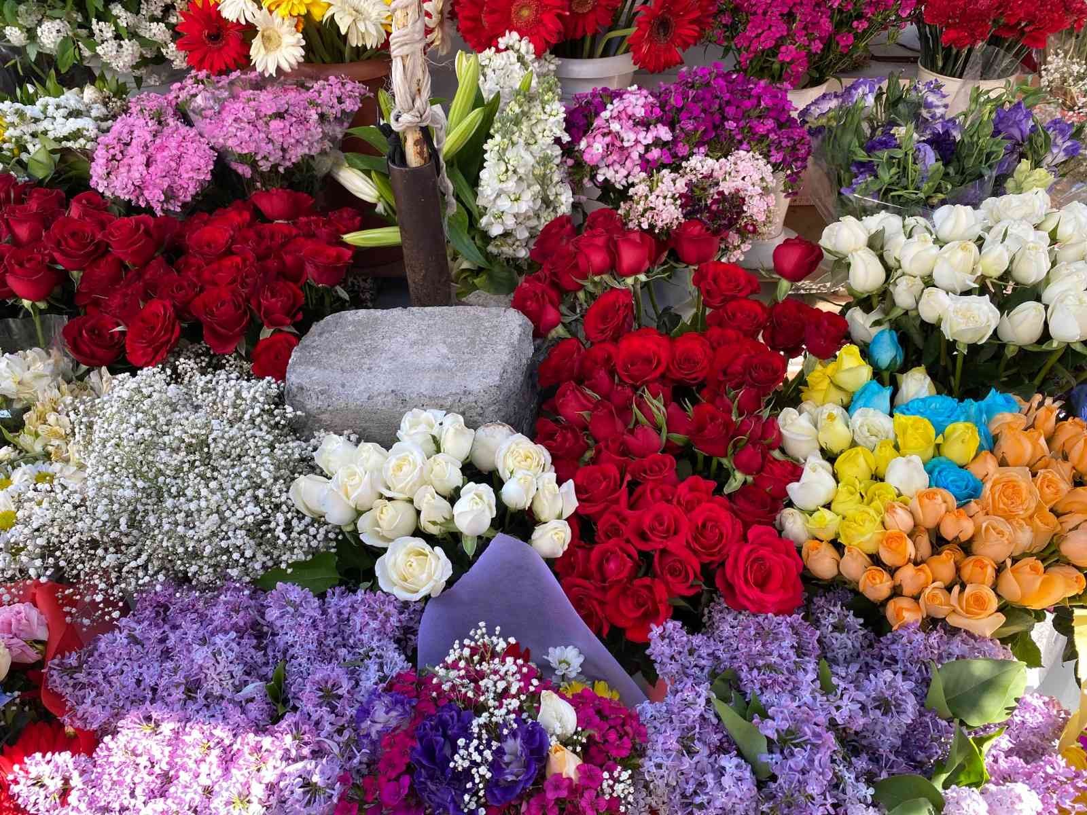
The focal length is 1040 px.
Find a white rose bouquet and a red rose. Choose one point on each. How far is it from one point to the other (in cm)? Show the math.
White rose bouquet: at (436, 499), depth ≈ 81.3 cm
Red rose: at (762, 574), depth ≈ 79.8 cm
Offset across the image ≈ 25.7 cm
Depth offset = 81.3 - 79.8 = 1.5 cm
Total distance = √(offset across the image² + depth offset²) = √(25.7² + 1.5²) = 25.7 cm
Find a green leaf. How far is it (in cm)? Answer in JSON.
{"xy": [304, 574], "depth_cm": 90.1}
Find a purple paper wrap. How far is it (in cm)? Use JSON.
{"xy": [519, 615], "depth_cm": 81.5}
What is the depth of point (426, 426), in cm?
87.2
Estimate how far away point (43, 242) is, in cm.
110.8
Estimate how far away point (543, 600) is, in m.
0.799
